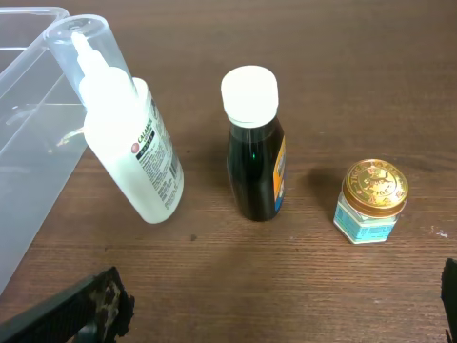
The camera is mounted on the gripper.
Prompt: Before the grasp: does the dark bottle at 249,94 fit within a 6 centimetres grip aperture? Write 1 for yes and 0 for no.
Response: 1

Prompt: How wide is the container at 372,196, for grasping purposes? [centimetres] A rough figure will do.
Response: 4 centimetres

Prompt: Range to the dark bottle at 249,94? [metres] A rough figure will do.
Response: Estimated at 0.16 metres.

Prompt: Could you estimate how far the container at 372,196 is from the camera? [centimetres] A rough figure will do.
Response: About 19 centimetres from the camera.

